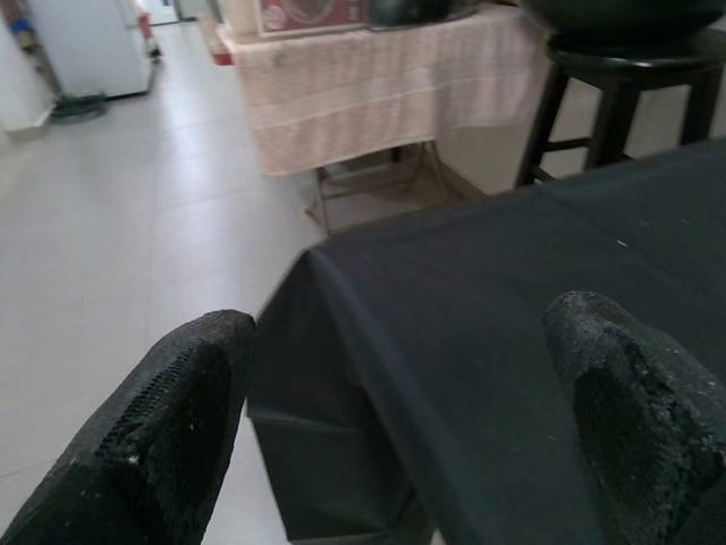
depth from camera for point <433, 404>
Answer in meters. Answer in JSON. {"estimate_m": 0.148}
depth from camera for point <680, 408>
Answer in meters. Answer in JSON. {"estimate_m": 0.063}
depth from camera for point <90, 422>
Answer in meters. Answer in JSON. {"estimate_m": 0.065}
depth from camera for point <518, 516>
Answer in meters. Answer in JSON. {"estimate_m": 0.117}
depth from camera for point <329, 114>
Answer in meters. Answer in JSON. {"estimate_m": 0.809}
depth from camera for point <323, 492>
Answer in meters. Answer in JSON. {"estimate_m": 0.398}
